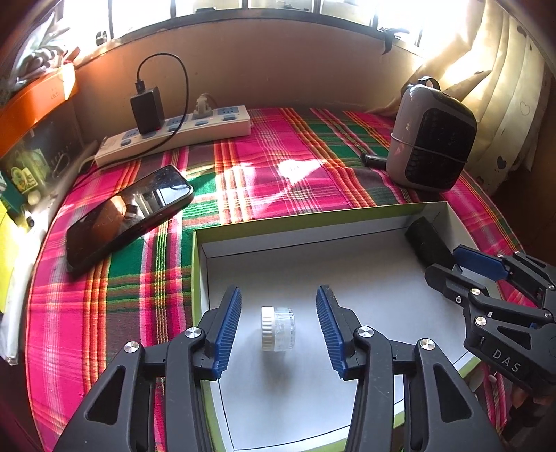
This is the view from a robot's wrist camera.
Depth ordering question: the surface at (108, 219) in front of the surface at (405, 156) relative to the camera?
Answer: Yes
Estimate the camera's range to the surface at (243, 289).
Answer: 14.7 cm
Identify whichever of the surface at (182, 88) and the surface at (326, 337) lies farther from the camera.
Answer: The surface at (182, 88)
